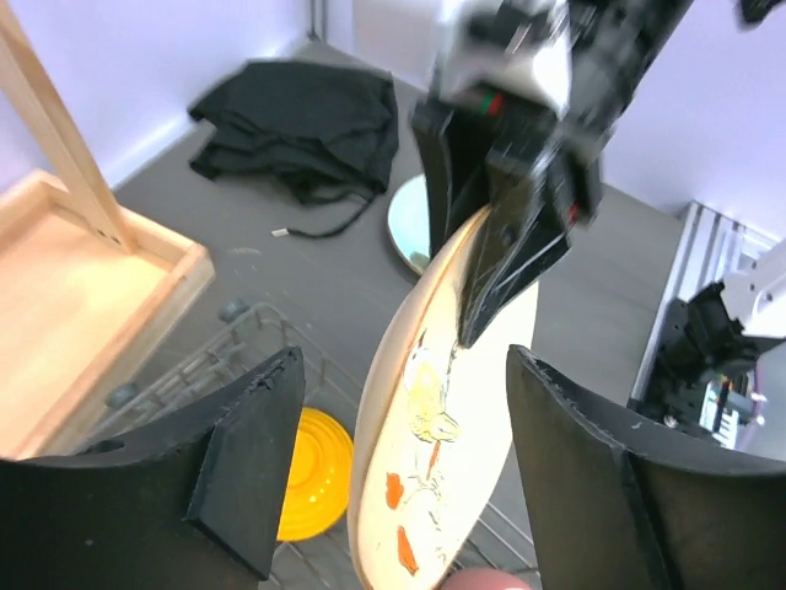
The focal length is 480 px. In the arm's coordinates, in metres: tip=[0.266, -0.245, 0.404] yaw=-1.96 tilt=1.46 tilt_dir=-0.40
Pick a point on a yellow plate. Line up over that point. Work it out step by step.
Yellow plate: at (317, 486)
Where the gripper would land: (388, 416)
Offset right in the image ≈ -0.043 m
Offset up in the image ≈ 0.032 m (measured parallel to the ground, though from here the point appears below the landing spot)
Image right, in the arm's axes = (cos(yaw), sin(yaw)) = (cos(-1.96), sin(-1.96)) = (-0.379, -0.925)
Image up, in the arm's axes = (-sin(yaw), cos(yaw)) = (0.925, -0.379)
Move = offset right · image right + offset up · image up = -0.043 · (-0.379, -0.925) + 0.032 · (0.925, -0.379) = (0.046, 0.028) m
Goal = tip + move = (0.266, -0.245) + (0.046, 0.028) = (0.312, -0.217) m
Length of the move = √(0.046² + 0.028²) = 0.054 m
Already lined up (within 0.02 m)? 0.054 ≥ 0.02, so no
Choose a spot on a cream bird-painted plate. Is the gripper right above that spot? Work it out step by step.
Cream bird-painted plate: at (432, 430)
Where the gripper would land: (388, 416)
Offset right in the image ≈ 0.028 m
Offset up in the image ≈ 0.015 m (measured parallel to the ground, though from here the point appears below the landing spot)
Image right, in the arm's axes = (cos(yaw), sin(yaw)) = (cos(-1.96), sin(-1.96)) = (-0.379, -0.925)
Image up, in the arm's axes = (-sin(yaw), cos(yaw)) = (0.925, -0.379)
Move = offset right · image right + offset up · image up = 0.028 · (-0.379, -0.925) + 0.015 · (0.925, -0.379) = (0.003, -0.032) m
Goal = tip + move = (0.266, -0.245) + (0.003, -0.032) = (0.269, -0.277) m
Length of the move = √(0.003² + (-0.032)²) = 0.032 m
Lined up (within 0.02 m)? 0.032 ≥ 0.02, so no
